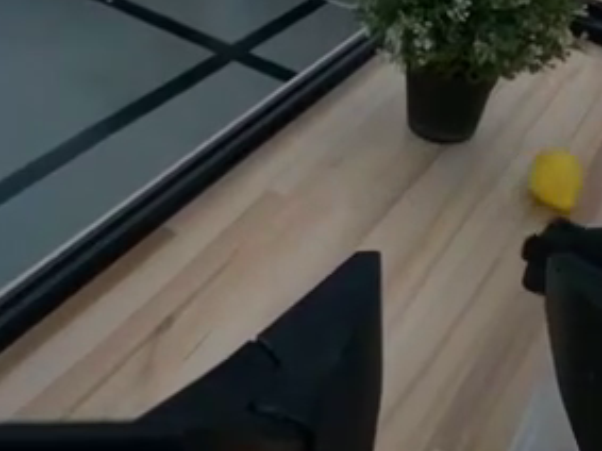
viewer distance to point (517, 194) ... 22 in
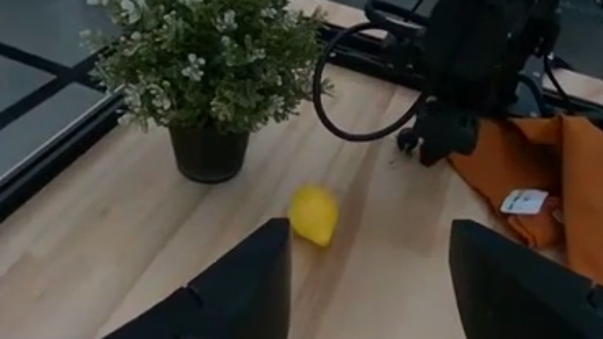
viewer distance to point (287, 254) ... 4 in
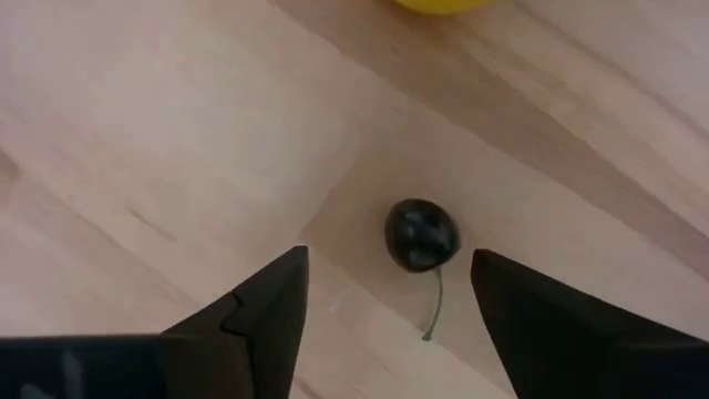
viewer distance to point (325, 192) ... 6 in
